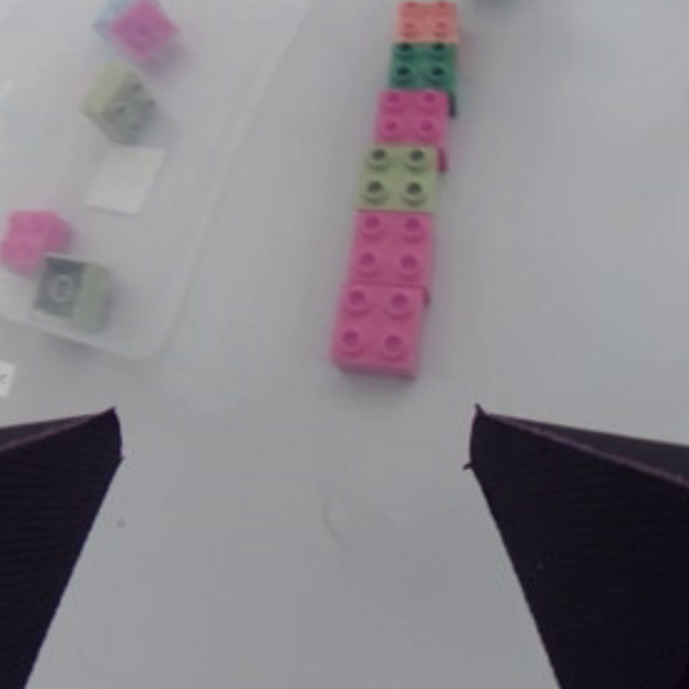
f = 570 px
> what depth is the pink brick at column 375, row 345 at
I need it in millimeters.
207 mm.
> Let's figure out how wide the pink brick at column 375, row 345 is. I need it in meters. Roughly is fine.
0.03 m.
